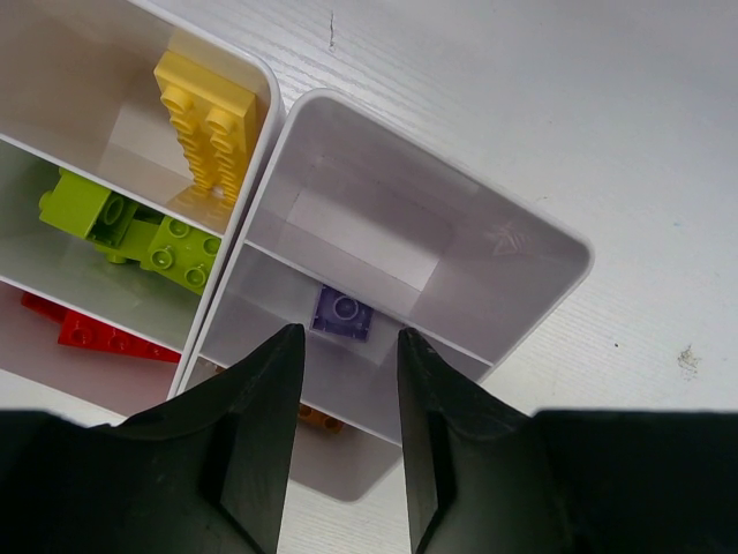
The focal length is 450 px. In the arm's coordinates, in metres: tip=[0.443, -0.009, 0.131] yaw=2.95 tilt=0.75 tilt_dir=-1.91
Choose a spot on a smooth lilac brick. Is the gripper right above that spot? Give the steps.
Smooth lilac brick: pixel (341, 316)
Going straight down, the gripper lands at: (331, 292)
Offset right in the image ≈ 0.006 m
Offset up in the image ≈ -0.013 m
Image right, in the arm's axes = (cos(yaw), sin(yaw)) = (cos(2.95), sin(2.95)) = (-0.982, 0.190)
Image up, in the arm's axes = (-sin(yaw), cos(yaw)) = (-0.190, -0.982)
Move = offset right · image right + offset up · image up = 0.006 · (-0.982, 0.190) + (-0.013) · (-0.190, -0.982) = (-0.003, 0.014) m
Target = tip + move = (0.443, -0.009) + (-0.003, 0.014) = (0.440, 0.005) m
Distance to move = √((-0.003)² + 0.014²) = 0.014 m
Lined up (within 0.02 m)? 0.014 < 0.02, so yes
